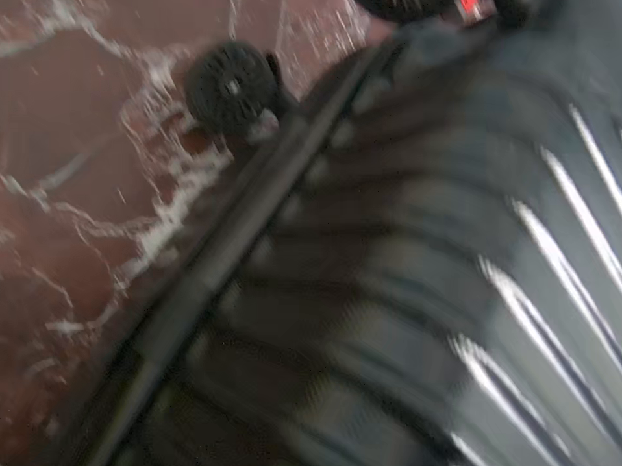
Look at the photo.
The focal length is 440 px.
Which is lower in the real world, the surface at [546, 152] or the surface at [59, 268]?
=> The surface at [59, 268]
